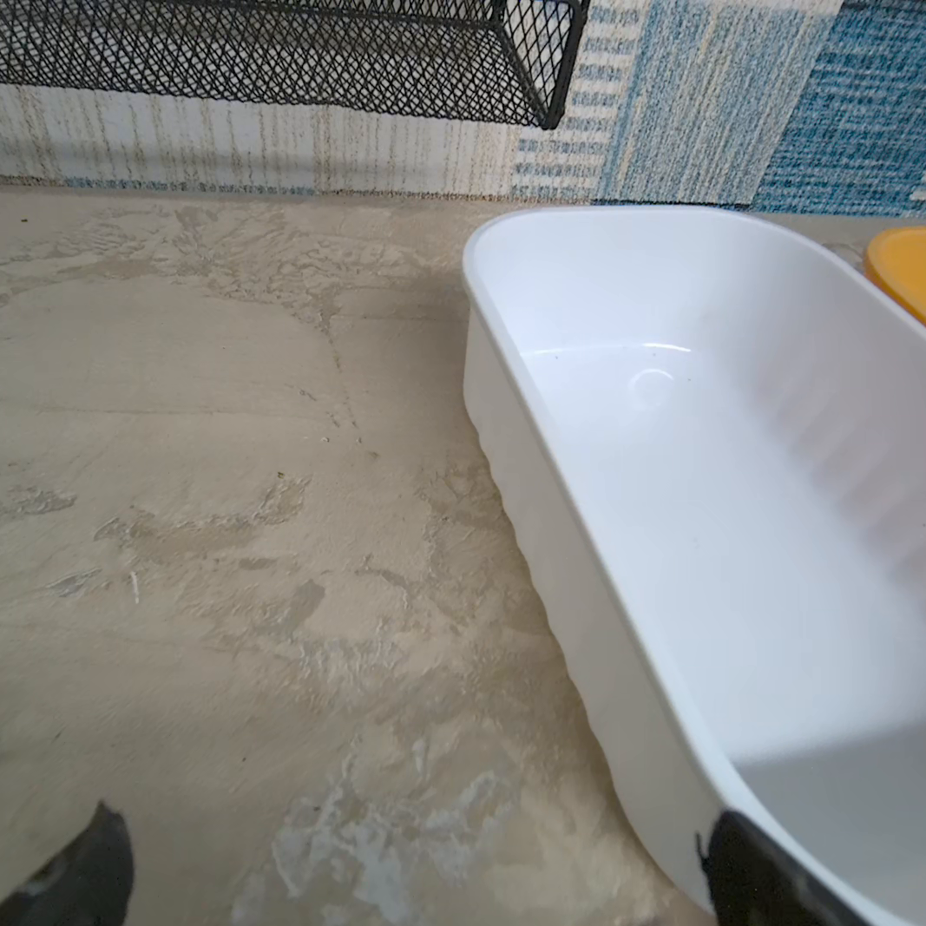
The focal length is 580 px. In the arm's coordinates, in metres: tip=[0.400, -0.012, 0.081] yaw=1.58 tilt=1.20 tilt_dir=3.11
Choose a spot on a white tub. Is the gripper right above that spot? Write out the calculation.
White tub: pixel (888, 638)
Going straight down, the gripper lands at: (401, 910)
Gap right in the picture ≈ 0.167 m
Gap up in the picture ≈ 0.075 m
Picture right, in the arm's axes = (cos(yaw), sin(yaw)) = (cos(1.58), sin(1.58)) = (-0.009, 1.000)
Picture up, in the arm's axes = (-sin(yaw), cos(yaw)) = (-1.000, -0.009)
Move = gap right · picture right + gap up · picture up = 0.167 · (-0.009, 1.000) + 0.075 · (-1.000, -0.009) = (-0.077, 0.166) m
Target = tip + move = (0.400, -0.012) + (-0.077, 0.166) = (0.323, 0.154) m
Distance to move = √((-0.077)² + 0.166²) = 0.183 m
Lined up (within 0.02 m)? 0.183 ≥ 0.02, so no
